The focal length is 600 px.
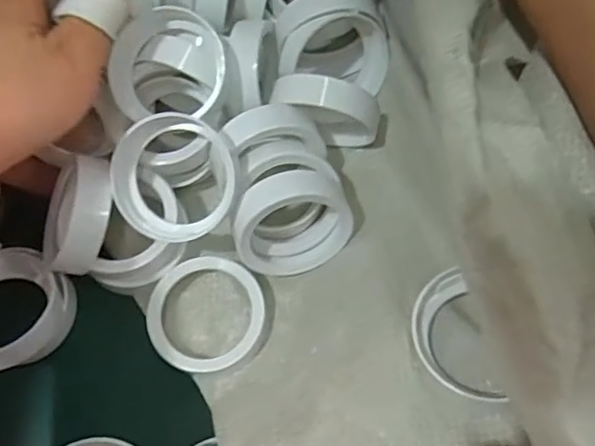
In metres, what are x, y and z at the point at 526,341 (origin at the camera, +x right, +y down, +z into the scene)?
(0.062, 0.032, 0.162)

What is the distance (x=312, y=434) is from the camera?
8.60 inches

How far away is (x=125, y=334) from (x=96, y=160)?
0.285 ft

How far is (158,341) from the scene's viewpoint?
265 mm

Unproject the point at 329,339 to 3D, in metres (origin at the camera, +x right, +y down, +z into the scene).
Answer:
(0.013, 0.049, 0.249)

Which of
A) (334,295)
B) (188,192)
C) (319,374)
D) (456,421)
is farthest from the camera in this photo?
(188,192)

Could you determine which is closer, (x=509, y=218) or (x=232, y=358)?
(x=509, y=218)

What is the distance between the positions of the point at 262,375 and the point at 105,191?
0.344 ft

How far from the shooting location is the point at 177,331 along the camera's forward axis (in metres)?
0.28

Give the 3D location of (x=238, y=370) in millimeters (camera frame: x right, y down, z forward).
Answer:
(-27, 68, 276)

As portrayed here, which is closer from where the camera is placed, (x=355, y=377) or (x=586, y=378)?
(x=586, y=378)

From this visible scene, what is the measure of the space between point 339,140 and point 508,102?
0.356ft

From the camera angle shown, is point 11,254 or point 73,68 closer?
point 73,68

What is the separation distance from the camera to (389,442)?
21.1 cm

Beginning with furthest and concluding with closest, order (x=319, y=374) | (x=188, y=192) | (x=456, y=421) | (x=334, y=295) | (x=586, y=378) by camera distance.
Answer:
(x=188, y=192) > (x=334, y=295) > (x=319, y=374) > (x=456, y=421) > (x=586, y=378)

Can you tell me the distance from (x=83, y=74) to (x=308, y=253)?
0.13m

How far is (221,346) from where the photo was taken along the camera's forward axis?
28.0cm

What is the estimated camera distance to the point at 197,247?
29.8 cm

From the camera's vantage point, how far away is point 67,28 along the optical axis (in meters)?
0.23

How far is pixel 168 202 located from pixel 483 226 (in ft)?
0.49

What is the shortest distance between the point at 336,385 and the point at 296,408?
19 mm

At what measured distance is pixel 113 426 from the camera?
0.896ft

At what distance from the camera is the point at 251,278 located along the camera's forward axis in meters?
0.27
